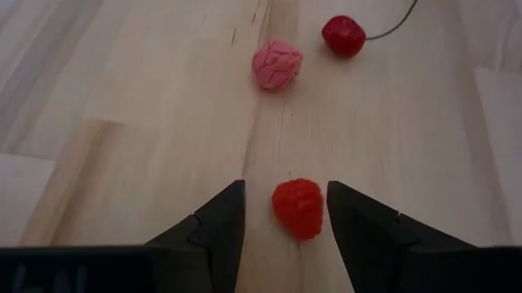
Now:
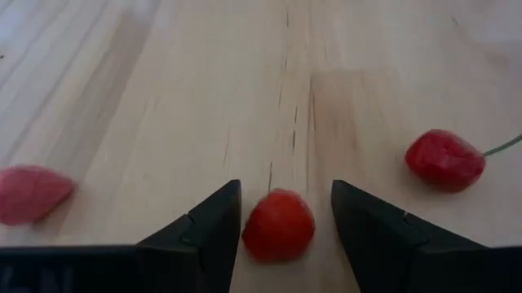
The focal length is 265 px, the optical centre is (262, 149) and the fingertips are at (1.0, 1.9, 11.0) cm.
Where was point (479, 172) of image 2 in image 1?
[362, 41]
